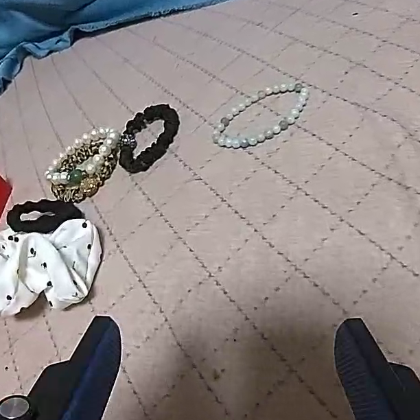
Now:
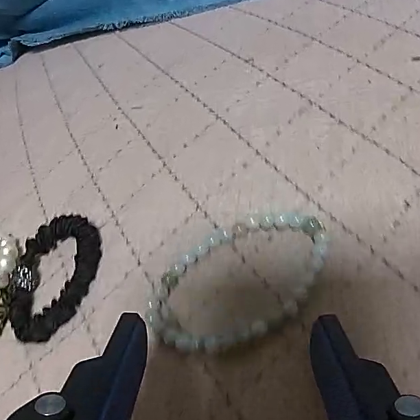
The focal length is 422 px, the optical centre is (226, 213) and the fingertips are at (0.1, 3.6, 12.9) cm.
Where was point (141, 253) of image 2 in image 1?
[206, 116]
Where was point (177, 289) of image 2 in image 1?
[229, 125]
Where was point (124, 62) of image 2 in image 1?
[173, 33]
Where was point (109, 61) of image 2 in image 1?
[160, 34]
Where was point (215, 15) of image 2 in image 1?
[233, 2]
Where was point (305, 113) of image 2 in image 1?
[292, 45]
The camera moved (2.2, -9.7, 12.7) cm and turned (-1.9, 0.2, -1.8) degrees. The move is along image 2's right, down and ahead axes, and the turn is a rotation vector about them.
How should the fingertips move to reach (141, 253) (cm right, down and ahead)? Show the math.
Same point in image 1: (206, 116)
Lens distortion: small
With the camera's turn undone = (206, 116) rotated by (1.9, -0.2, 1.8) degrees = (208, 101)
Shift in y = 101 - 253 = -152 px
Pixels from centre = 101 - 213 = -112 px
Depth = (focal length × move down - pixels from centre × move ahead) / shift = (422 × (-9.7) - (-112) × 12.7) / (-152) = (-4093.4 - (-1422.4)) / (-152) = -2671 / (-152) = 17.6 cm
Right of the camera = (x - centre x) × depth / focal length = (141 - 226) × 17.6 / 422 = -3.5 cm
Down from the camera = (y - centre y) × depth / focal length = (253 - 213) × 17.6 / 422 = 1.7 cm
From the fingertips = (right, down, depth) - fingertips = (-3.5, 1.7, 17.6) - (0.1, 3.6, 12.9) = (-3.6, -1.9, 4.7) cm
Would the fingertips close on that exact spot? no
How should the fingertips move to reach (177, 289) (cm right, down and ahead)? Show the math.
Same point in image 1: (229, 125)
Lens distortion: small
With the camera's turn undone = (229, 125) rotated by (1.9, -0.2, 1.8) degrees = (231, 110)
Shift in y = 110 - 289 = -179 px
Pixels from centre = 110 - 213 = -103 px
Depth = (focal length × move down - pixels from centre × move ahead) / shift = (422 × (-9.7) - (-103) × 12.7) / (-179) = (-4093.4 - (-1308.1)) / (-179) = -2785.3 / (-179) = 15.6 cm
Right of the camera = (x - centre x) × depth / focal length = (177 - 226) × 15.6 / 422 = -1.8 cm
Down from the camera = (y - centre y) × depth / focal length = (289 - 213) × 15.6 / 422 = 2.8 cm
From the fingertips = (right, down, depth) - fingertips = (-1.8, 2.8, 15.6) - (0.1, 3.6, 12.9) = (-1.9, -0.8, 2.7) cm
Would the fingertips close on that exact spot? no
